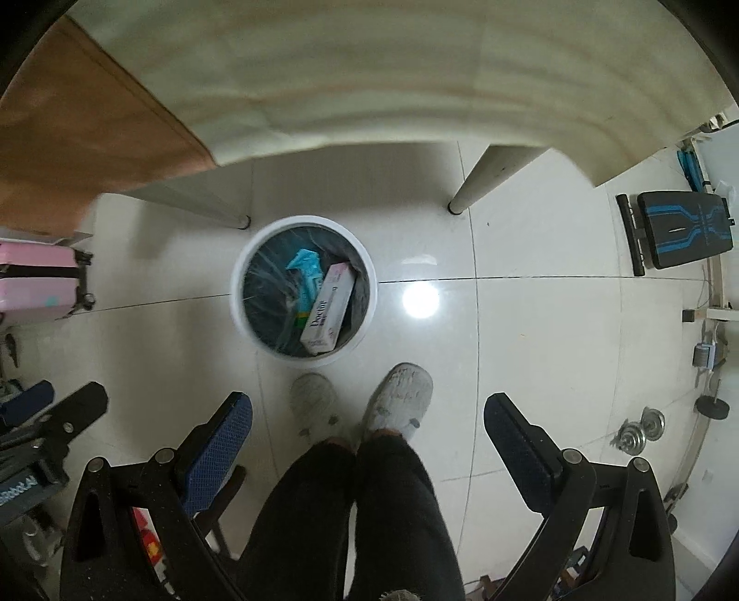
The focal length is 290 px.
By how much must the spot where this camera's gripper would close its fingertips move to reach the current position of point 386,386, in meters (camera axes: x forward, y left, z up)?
(0.528, -0.046, -0.134)

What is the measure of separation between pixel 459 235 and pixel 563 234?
1.094 ft

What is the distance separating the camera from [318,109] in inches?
7.38

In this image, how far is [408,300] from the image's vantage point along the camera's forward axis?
2.195ft

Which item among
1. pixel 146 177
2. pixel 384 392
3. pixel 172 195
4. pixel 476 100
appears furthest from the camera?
pixel 384 392

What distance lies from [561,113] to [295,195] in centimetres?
62.1

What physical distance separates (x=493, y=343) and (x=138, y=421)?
1187mm

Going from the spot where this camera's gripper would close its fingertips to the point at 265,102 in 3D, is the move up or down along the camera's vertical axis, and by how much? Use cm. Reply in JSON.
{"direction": "up", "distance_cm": 19.9}

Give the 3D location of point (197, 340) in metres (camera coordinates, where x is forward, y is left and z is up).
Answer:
(0.695, 0.471, -0.075)

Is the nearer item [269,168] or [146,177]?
[146,177]

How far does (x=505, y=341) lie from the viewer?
67.0 centimetres

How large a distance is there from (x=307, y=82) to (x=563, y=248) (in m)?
0.780

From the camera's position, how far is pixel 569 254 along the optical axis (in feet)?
2.138

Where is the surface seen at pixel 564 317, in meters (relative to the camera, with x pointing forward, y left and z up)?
(0.663, -0.557, -0.010)

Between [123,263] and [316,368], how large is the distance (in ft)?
2.511

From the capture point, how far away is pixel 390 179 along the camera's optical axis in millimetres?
651

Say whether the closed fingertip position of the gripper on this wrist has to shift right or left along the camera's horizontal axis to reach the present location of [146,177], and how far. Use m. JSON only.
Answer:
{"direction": "left", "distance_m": 0.243}

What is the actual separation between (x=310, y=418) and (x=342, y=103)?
1.991 feet

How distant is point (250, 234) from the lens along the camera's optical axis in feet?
2.206

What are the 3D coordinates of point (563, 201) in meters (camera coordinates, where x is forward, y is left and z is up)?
(0.642, -0.580, 0.329)

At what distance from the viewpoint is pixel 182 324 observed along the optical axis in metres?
0.695

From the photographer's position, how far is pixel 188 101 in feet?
0.441

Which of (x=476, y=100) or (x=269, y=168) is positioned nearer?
(x=476, y=100)

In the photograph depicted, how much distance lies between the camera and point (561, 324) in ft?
2.180

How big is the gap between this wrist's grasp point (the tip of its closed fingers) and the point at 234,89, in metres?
0.218

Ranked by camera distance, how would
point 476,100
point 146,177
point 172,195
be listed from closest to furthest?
1. point 476,100
2. point 146,177
3. point 172,195
